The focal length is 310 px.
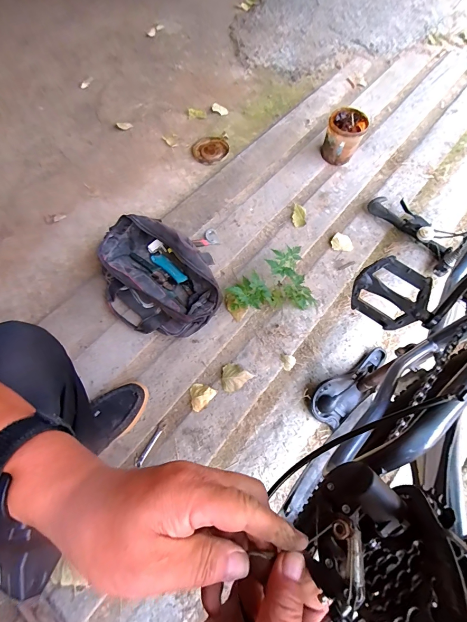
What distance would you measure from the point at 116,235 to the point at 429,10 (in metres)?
1.647

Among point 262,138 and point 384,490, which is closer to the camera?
point 384,490

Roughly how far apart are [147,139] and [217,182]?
342 mm

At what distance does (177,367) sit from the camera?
31.08 inches

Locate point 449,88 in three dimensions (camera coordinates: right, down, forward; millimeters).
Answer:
(851, -876, 1216)

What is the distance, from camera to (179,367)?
790 millimetres

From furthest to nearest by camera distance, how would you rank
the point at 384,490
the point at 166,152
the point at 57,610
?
1. the point at 166,152
2. the point at 57,610
3. the point at 384,490

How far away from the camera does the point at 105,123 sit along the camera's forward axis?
1.150 meters

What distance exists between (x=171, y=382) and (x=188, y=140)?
0.867 meters

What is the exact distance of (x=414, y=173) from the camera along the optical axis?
3.463 feet

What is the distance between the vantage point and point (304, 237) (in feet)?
3.122

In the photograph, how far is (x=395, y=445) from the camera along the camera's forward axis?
0.789ft

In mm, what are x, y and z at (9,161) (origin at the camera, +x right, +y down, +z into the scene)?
(-796, -531, 1097)

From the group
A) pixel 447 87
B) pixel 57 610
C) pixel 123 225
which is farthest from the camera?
pixel 447 87

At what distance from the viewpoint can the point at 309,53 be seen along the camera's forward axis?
4.040 ft

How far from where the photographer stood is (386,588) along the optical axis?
8.24 inches

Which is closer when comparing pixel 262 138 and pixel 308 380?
pixel 308 380

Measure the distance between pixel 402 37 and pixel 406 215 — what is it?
89.3 centimetres

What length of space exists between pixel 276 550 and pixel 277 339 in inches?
24.98

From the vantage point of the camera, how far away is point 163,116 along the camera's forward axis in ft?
3.785

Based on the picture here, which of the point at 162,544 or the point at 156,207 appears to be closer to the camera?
the point at 162,544

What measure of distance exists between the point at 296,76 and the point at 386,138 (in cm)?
43.8

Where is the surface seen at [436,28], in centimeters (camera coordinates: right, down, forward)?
(85.9, -119.6, 130.4)
